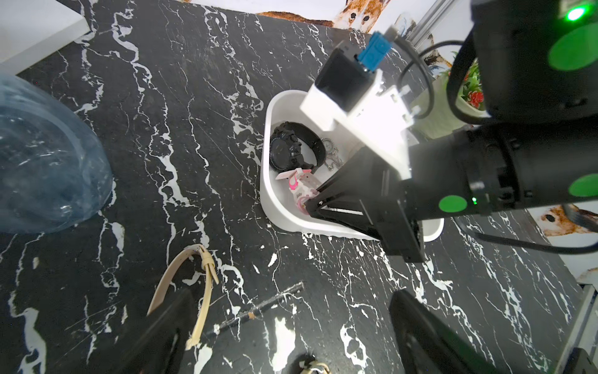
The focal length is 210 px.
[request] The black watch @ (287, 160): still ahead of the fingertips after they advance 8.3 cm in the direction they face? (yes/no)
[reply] Yes.
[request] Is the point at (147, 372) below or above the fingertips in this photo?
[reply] Below.
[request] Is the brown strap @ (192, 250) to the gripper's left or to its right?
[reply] left
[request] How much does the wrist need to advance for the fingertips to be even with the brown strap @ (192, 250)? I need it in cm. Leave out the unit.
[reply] 8.6
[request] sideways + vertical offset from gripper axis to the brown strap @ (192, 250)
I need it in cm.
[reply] 9.4 left; 5.3 down
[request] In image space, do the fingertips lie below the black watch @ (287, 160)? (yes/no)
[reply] Yes.
